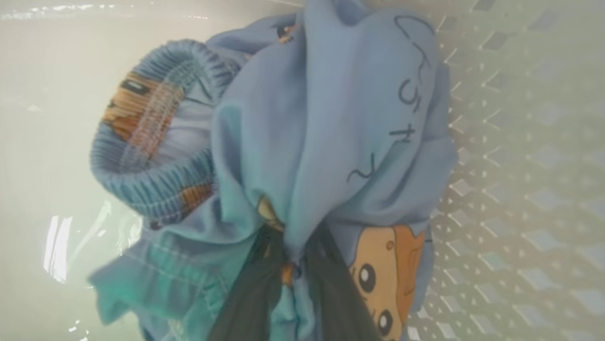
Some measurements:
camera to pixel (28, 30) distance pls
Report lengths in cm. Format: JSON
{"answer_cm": 12}
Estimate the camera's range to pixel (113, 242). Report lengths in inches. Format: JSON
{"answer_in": 6}
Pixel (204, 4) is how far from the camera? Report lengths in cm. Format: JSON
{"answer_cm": 12}
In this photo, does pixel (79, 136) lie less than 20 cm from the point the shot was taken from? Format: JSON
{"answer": true}
